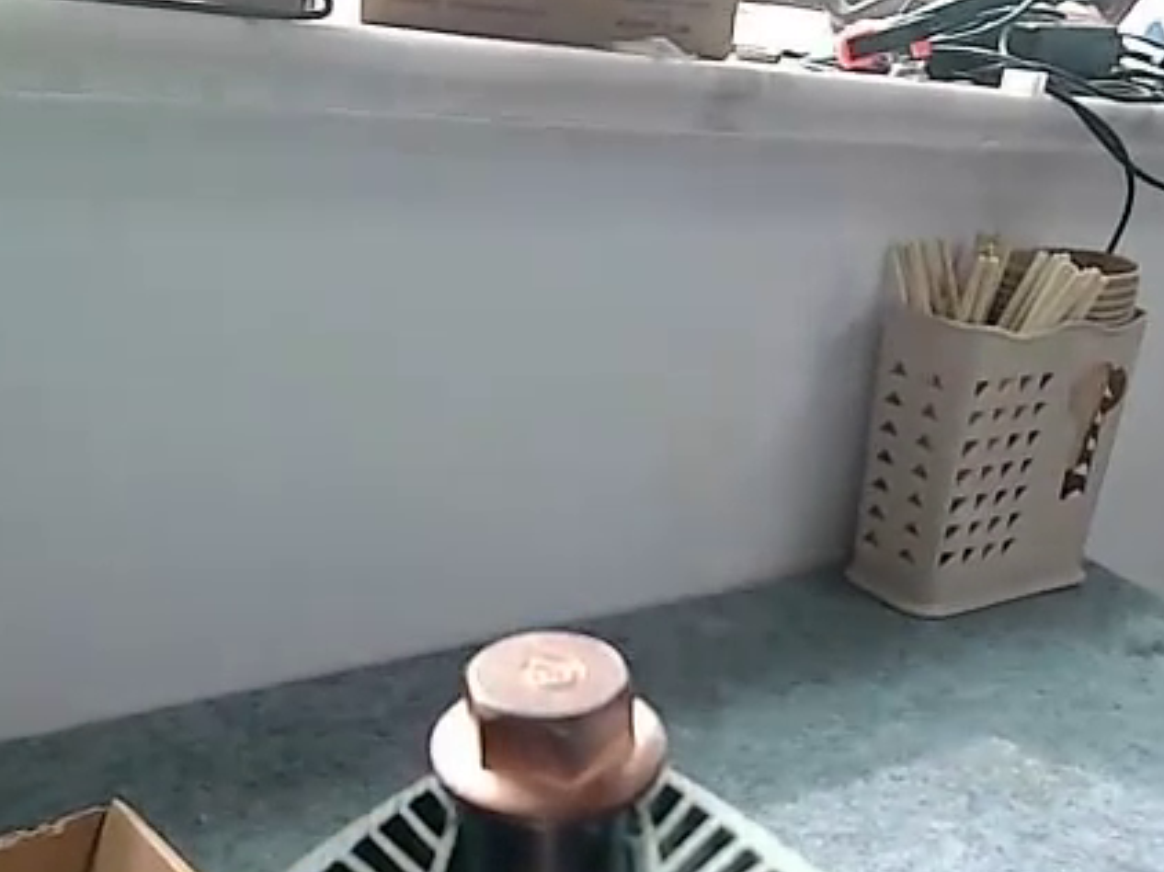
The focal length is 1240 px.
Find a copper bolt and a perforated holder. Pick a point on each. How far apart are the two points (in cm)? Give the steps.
Copper bolt: pixel (550, 746), depth: about 11.6 cm
Perforated holder: pixel (991, 434), depth: about 64.6 cm
Offset across the image: about 23.3 cm
Depth offset = 64.6 - 11.6 = 53.0 cm
Straight-line distance = sqrt(offset across the image^2 + depth offset^2) = sqrt(23.3^2 + 53.0^2) = 57.9 cm
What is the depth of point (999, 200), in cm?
68.7
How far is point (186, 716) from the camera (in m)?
0.516
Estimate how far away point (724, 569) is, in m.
0.678
